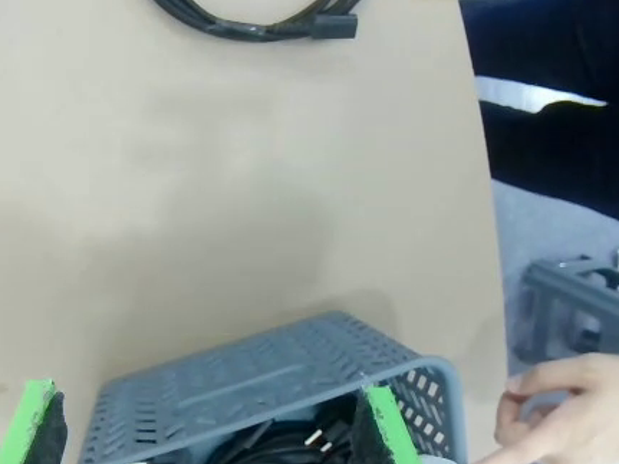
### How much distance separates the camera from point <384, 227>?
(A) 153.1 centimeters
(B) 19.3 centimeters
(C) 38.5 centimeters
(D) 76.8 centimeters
(C) 38.5 centimeters

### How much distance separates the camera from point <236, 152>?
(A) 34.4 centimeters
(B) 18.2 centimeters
(A) 34.4 centimeters

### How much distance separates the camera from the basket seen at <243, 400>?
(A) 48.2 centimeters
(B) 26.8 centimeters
(B) 26.8 centimeters

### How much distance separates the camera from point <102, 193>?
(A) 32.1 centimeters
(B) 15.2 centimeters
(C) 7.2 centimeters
(A) 32.1 centimeters

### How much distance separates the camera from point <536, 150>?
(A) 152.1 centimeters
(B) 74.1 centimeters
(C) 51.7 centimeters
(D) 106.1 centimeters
(B) 74.1 centimeters

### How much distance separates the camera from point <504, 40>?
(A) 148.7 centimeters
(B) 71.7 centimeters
(B) 71.7 centimeters

